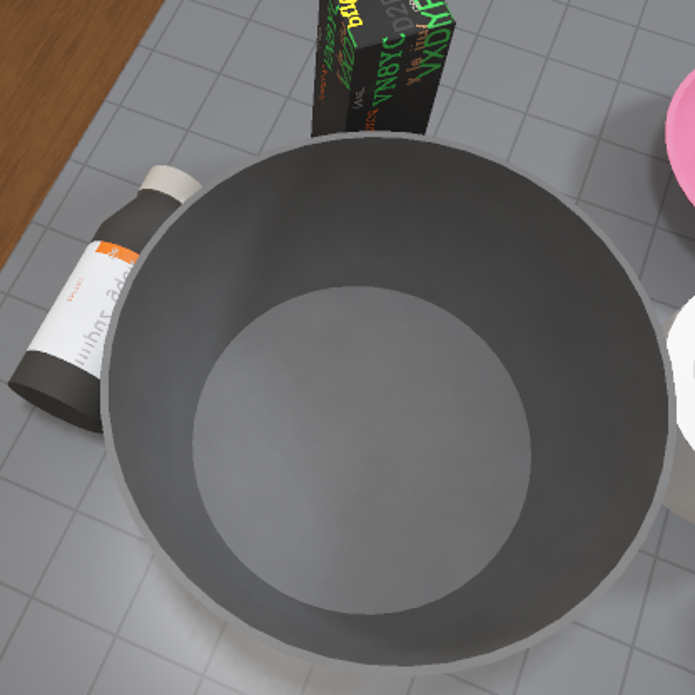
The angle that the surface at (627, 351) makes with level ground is 86°.
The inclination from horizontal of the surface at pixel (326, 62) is 90°.
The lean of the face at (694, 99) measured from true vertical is 45°.
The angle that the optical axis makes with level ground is 68°.
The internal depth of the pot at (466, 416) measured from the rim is 8 cm.
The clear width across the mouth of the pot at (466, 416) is 18 cm.
